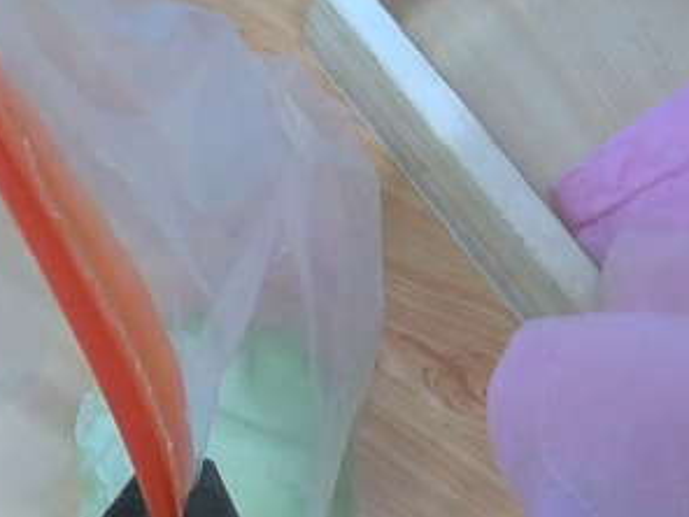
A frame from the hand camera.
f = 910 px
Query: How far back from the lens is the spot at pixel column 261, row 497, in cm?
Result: About 31.4 cm.
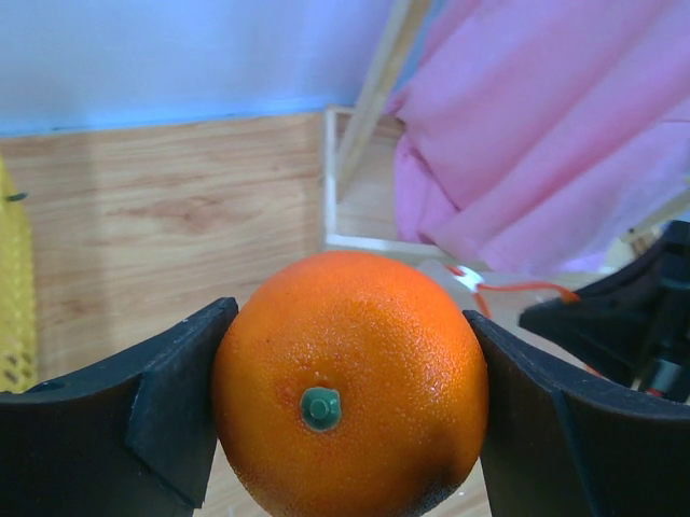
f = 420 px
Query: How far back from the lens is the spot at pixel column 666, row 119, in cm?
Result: About 27.8 cm.
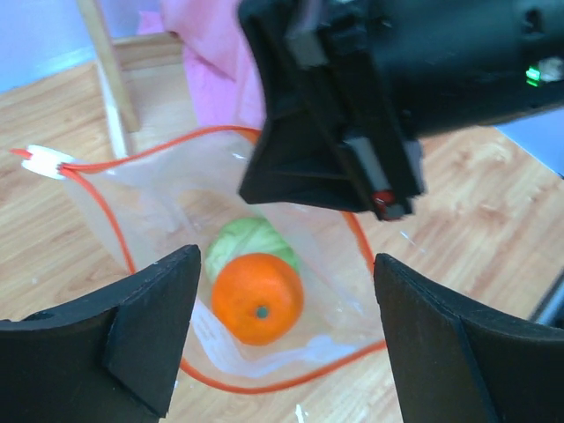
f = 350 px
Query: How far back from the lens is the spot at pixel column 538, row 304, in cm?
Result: About 43.8 cm.
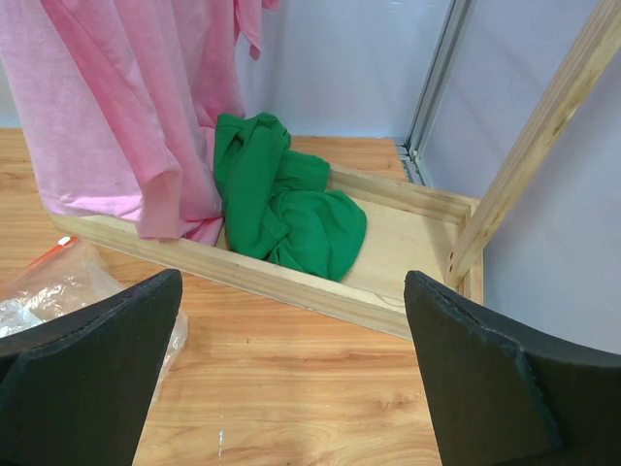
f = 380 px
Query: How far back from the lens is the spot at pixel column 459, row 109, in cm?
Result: About 62.2 cm.
